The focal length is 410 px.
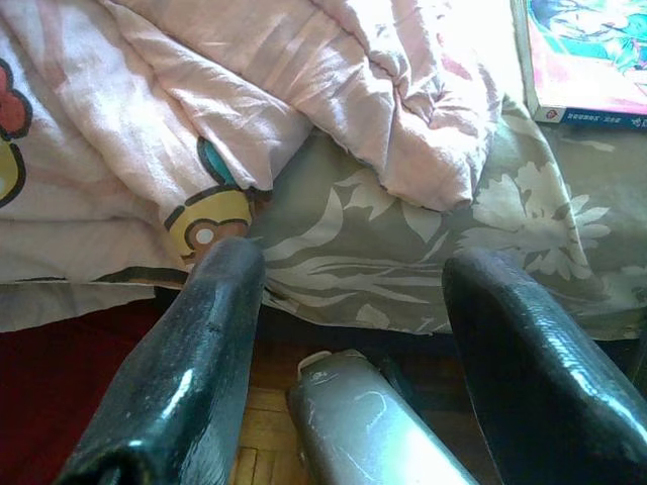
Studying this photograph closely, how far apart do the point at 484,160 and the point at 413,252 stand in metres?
0.081

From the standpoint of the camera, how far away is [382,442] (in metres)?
0.202

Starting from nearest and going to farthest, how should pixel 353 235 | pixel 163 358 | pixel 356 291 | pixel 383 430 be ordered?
pixel 163 358 → pixel 383 430 → pixel 353 235 → pixel 356 291

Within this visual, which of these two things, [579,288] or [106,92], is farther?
[579,288]

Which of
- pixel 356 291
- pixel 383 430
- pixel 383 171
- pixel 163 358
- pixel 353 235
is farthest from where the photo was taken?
pixel 356 291

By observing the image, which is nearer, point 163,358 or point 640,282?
point 163,358

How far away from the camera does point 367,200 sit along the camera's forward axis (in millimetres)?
268

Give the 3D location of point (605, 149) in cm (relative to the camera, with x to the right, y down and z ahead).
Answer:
(18.7, -6.2, 26.9)

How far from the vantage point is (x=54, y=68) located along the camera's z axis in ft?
0.729

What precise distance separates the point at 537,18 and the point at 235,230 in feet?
0.880

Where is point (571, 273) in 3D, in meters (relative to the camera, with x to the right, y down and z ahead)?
(0.183, 0.023, 0.300)

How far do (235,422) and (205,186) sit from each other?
17.4cm

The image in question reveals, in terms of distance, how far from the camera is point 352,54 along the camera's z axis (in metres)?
0.230

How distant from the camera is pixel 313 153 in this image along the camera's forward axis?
25.7 cm

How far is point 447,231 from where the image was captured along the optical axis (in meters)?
0.281

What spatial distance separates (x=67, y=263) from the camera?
258mm

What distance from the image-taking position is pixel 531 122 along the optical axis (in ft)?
0.874

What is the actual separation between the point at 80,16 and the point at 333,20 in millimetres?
141

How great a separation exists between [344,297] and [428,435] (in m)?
0.178

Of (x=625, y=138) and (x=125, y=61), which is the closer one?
(x=125, y=61)

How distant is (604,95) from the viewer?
26.7 centimetres

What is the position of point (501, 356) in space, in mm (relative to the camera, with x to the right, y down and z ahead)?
(31, 20, 71)

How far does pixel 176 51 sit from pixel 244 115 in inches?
2.04
